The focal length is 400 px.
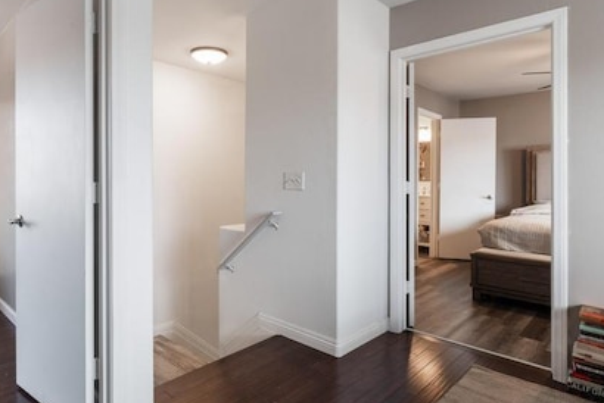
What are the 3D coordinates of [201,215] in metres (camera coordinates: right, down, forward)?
(-1.22, 0.16, 4.67)

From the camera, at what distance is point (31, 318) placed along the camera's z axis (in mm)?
1995

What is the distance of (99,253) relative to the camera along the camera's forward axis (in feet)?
5.33

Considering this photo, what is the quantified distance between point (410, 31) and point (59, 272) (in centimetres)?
273

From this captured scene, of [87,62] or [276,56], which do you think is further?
[276,56]

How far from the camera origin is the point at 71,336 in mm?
1723

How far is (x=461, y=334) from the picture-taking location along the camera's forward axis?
127 inches

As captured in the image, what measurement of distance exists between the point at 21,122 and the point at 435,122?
5.70 meters

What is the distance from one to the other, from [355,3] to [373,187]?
4.12ft

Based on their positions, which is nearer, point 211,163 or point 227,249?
point 227,249

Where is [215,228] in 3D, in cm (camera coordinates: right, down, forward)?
(-107, 32, 482)

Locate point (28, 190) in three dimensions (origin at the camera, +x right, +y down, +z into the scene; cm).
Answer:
(-145, -6, 198)

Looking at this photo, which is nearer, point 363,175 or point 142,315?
point 142,315

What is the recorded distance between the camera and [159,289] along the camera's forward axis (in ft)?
14.2

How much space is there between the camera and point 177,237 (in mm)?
4445

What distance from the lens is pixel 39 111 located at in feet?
6.16

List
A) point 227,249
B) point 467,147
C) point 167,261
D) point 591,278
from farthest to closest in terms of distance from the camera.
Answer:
1. point 467,147
2. point 167,261
3. point 227,249
4. point 591,278

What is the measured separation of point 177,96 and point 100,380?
11.0 feet

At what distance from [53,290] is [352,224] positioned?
1.79 meters

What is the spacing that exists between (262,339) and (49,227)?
178 centimetres

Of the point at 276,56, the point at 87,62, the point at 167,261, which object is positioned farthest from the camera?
the point at 167,261

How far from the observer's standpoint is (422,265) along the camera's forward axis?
5.89 meters

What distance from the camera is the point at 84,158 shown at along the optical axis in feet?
5.23
